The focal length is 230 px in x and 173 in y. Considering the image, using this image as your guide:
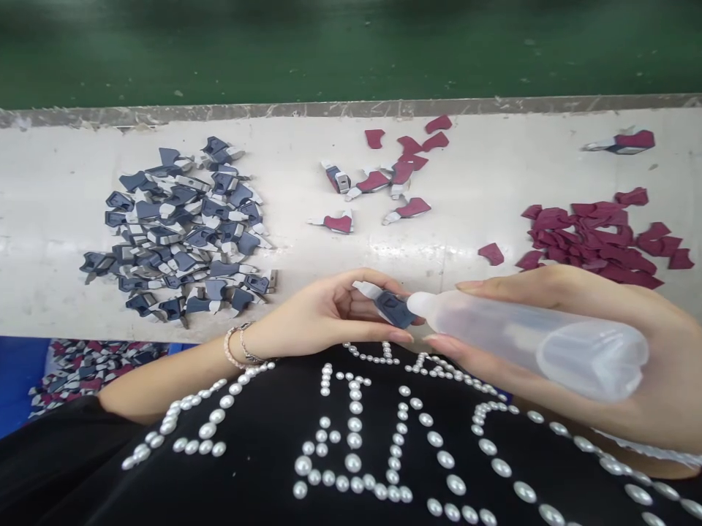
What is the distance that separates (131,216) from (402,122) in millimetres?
386

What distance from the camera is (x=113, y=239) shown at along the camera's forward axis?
287mm

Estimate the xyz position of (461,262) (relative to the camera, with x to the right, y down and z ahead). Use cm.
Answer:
(13.7, -0.1, 31.4)

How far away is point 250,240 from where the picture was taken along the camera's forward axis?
27.8 centimetres

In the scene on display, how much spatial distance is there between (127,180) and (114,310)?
240mm

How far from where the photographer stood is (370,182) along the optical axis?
28.6cm

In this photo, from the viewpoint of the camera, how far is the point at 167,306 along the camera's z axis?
27.3 centimetres

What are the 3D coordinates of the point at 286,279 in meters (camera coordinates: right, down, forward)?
(-0.087, 0.030, 0.299)

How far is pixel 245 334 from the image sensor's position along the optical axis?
184 millimetres

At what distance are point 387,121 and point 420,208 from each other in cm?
16.1

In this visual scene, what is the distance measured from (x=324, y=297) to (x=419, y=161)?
0.266 meters

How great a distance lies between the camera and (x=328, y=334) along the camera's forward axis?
17.4 cm

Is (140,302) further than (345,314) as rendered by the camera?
Yes

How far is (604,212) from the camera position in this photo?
32.0 cm

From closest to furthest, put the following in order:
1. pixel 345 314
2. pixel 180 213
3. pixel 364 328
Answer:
pixel 364 328 → pixel 345 314 → pixel 180 213

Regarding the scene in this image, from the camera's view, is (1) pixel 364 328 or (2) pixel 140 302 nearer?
(1) pixel 364 328

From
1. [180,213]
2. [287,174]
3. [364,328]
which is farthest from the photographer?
[287,174]

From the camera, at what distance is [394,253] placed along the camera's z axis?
12.11 inches

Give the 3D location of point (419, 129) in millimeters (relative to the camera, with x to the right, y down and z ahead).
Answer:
(87, -230, 304)

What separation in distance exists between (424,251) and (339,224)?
120 millimetres

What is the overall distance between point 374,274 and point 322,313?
0.059 m

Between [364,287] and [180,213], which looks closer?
[364,287]

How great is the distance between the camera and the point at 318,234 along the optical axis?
0.980 ft
